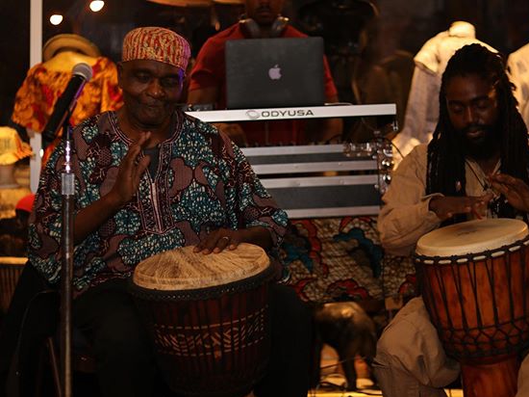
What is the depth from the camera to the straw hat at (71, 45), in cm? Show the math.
Edge pixels: (42, 50), (97, 47)
Real size parallel to the image plane ≈ 35.7 cm
Apparent size = sqrt((97 - 42)^2 + (50 - 47)^2) = 55 px
Focal length ≈ 970 px
Depth = focal length * real size / apparent size = 970 * 35.7 / 55 = 629.6 cm
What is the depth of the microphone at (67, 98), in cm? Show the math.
Edge pixels: (87, 63), (44, 143)
Real size parallel to the image plane ≈ 29.1 cm
Apparent size = sqrt((87 - 44)^2 + (143 - 63)^2) = 91 px
Depth = focal length * real size / apparent size = 970 * 29.1 / 91 = 310.2 cm
